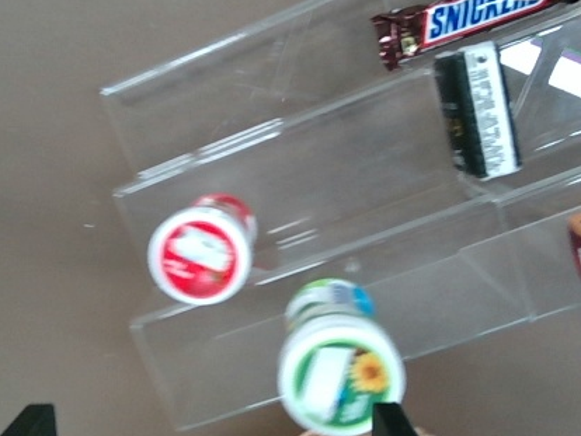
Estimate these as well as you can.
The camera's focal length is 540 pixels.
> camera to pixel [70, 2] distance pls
It's roughly 0.439 meters from the lens.
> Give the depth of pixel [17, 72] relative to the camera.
About 0.449 meters from the camera.
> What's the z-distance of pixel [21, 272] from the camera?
I'd estimate 0.482 meters.
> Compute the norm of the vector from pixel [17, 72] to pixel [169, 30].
Close to 0.138 meters.
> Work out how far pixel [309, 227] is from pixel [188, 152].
I'd say 0.122 meters.
